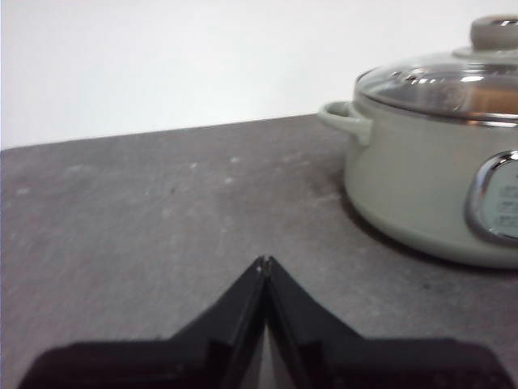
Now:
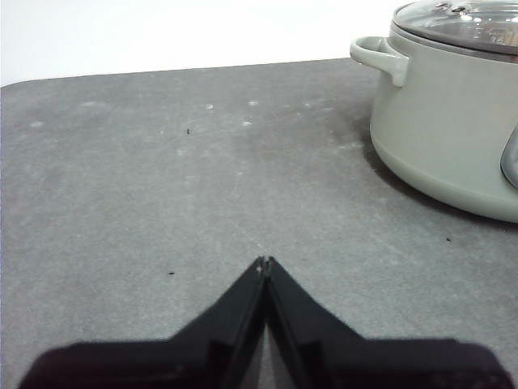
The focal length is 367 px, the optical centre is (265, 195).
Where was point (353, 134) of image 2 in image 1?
[330, 186]
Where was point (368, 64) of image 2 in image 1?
[336, 128]
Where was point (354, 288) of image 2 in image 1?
hidden
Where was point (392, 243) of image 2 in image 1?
[373, 293]
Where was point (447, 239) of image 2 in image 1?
[425, 286]
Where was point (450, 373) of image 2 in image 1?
on the gripper
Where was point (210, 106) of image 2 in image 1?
[194, 165]
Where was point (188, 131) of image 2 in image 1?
[172, 191]
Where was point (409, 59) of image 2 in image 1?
[372, 122]
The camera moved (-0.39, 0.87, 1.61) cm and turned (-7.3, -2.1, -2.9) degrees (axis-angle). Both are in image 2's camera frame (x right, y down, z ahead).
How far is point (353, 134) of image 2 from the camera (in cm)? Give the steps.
In image 1: (330, 186)
Lens distortion: small
Without the rotation = (330, 186) rotated by (7.3, 2.1, 2.9) degrees = (346, 142)
Shift in y = 142 - 134 = 8 px, too small to triangulate
Estimated depth: about 45.6 cm
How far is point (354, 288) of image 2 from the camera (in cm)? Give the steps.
In image 1: hidden, so can't triangulate
Estimated depth: about 26.1 cm
